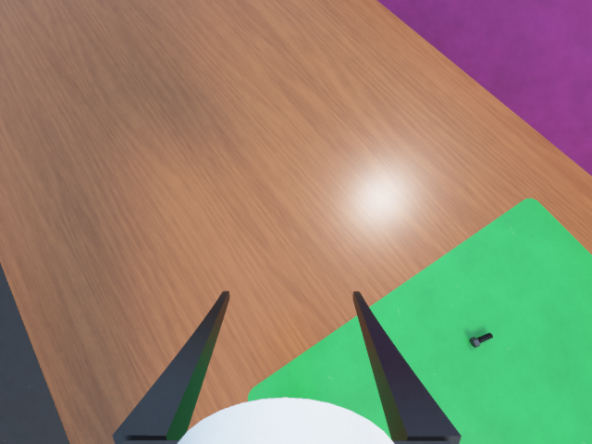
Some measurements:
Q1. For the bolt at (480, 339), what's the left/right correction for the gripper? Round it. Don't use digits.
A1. right eight inches

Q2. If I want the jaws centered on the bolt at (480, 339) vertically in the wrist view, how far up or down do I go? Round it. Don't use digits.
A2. down five inches

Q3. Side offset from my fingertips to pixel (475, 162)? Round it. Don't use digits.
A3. right ten inches

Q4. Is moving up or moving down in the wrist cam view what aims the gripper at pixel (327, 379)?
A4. down

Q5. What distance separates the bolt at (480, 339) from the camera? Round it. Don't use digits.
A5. twelve inches

